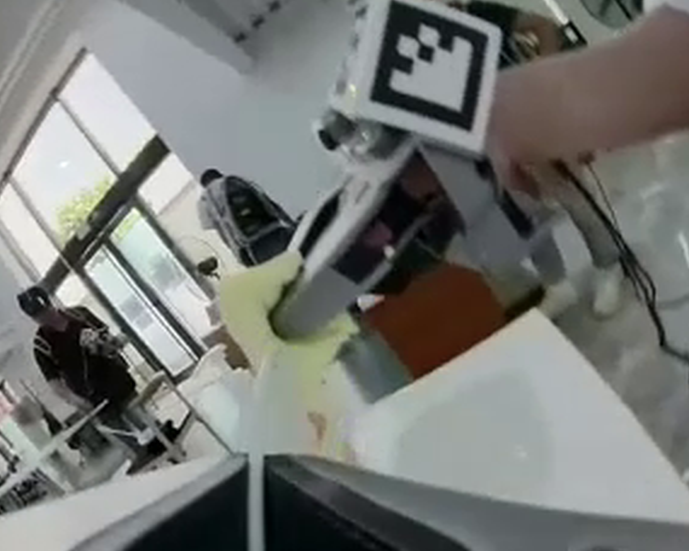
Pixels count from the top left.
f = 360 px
What's the distance from my viewpoint to the spot at (433, 421)?
A) 3.1 ft B) 1.8 ft C) 1.1 ft D) 5.2 ft
-> B) 1.8 ft
What's the distance from my viewpoint to the spot at (443, 344)?
A) 7.4 ft B) 4.5 ft
-> B) 4.5 ft
What's the distance from my viewpoint to the spot at (172, 71)?
A) 1.4 ft B) 2.8 ft C) 5.6 ft D) 11.3 ft
-> D) 11.3 ft
What's the distance from my viewpoint to the spot at (95, 204)?
A) 2.9 ft B) 1.4 ft C) 6.3 ft D) 13.6 ft
-> D) 13.6 ft
What's the distance from my viewpoint to the spot at (494, 308)?
A) 4.4 ft B) 6.2 ft
-> A) 4.4 ft
What's the distance from my viewpoint to the spot at (562, 496)?
A) 0.2 ft B) 0.3 ft C) 0.6 ft D) 1.1 ft
-> D) 1.1 ft
The spot at (172, 71) and the spot at (443, 344): distance?
A) 6.5 ft B) 13.0 ft
-> B) 13.0 ft
what is distance of the spot at (18, 163) to the camera
A) 1.8 ft B) 13.0 ft C) 3.4 ft D) 6.7 ft
-> B) 13.0 ft
